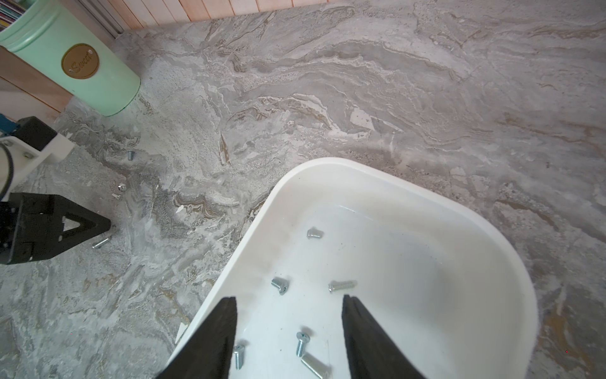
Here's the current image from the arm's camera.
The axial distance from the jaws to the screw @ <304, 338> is 0.048 meters.
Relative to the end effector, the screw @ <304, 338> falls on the right.
